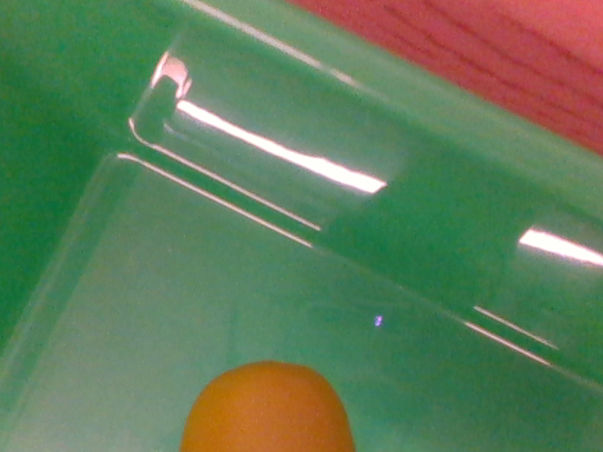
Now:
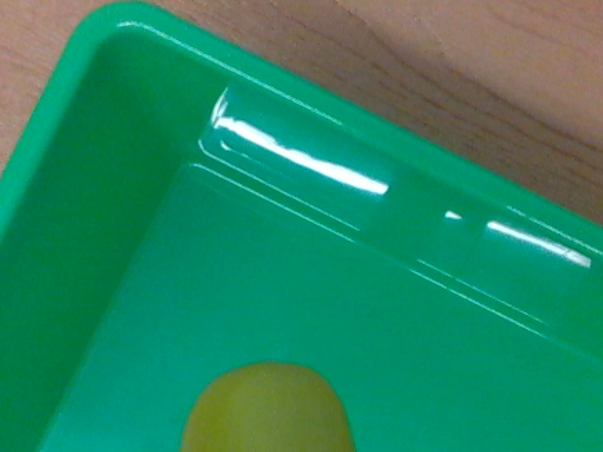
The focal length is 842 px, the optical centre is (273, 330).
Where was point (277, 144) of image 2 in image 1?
[237, 121]
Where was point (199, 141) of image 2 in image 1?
[130, 121]
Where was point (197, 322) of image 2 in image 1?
[128, 384]
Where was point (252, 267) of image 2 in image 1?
[209, 304]
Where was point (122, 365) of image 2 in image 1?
[19, 447]
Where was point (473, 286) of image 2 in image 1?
[534, 334]
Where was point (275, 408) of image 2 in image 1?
moved
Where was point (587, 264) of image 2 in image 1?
out of view
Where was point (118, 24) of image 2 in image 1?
out of view
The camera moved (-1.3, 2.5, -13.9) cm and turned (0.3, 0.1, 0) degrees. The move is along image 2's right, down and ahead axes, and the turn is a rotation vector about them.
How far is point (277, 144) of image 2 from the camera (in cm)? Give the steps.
Same point in image 1: (237, 121)
Lens distortion: small
Without the rotation = (237, 121) rotated by (-0.3, -0.1, 0) degrees = (236, 126)
Parallax in x = 236 - 277 = -41 px
Pixels from centre = 236 - 273 = -37 px
Depth = (focal length · move right - pixels from centre · move ahead) / parallax = (842 · (-1.3) - (-37) · (-13.9)) / (-41) = (-1094.6 - 514.3) / (-41) = -1608.9 / (-41) = 39.2 cm
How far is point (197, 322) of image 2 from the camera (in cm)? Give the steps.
Same point in image 1: (128, 384)
Lens distortion: small
Without the rotation = (128, 384) rotated by (-0.3, -0.1, 0) degrees = (126, 388)
Parallax in x = 126 - 197 = -71 px
Pixels from centre = 126 - 273 = -147 px
Depth = (focal length · move right - pixels from centre · move ahead) / parallax = (842 · (-1.3) - (-147) · (-13.9)) / (-71) = (-1094.6 - 2043.3) / (-71) = -3137.9 / (-71) = 44.2 cm
